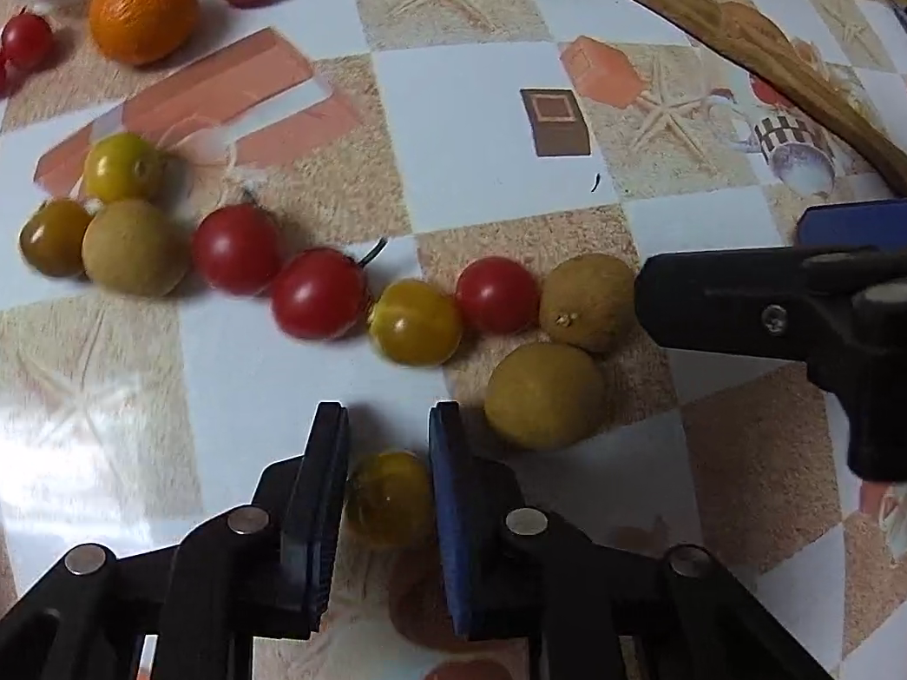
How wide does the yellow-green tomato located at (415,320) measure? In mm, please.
22 mm
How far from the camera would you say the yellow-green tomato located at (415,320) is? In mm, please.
121 mm
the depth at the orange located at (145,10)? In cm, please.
14 cm
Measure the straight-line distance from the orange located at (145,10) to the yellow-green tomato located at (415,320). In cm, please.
12 cm
